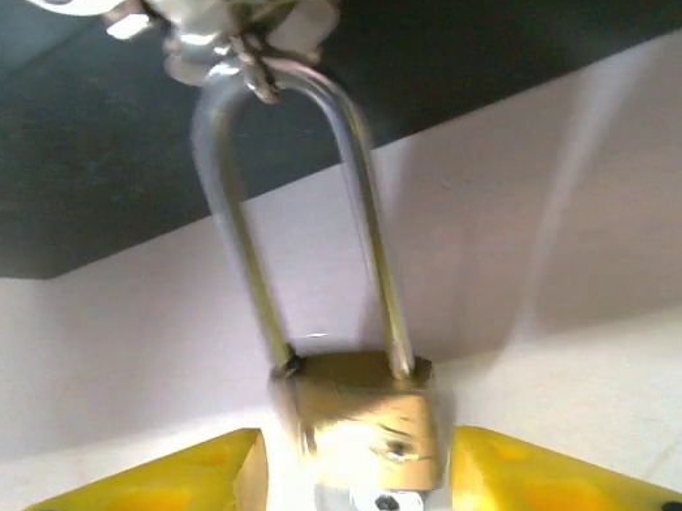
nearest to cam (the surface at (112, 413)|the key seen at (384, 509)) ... The key seen at (384, 509).
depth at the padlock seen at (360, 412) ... 86mm.
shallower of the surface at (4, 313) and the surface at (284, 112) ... The surface at (284, 112).
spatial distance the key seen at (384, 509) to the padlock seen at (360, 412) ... 30mm.
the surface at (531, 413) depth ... 101mm.
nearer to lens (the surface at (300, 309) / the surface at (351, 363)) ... The surface at (351, 363).
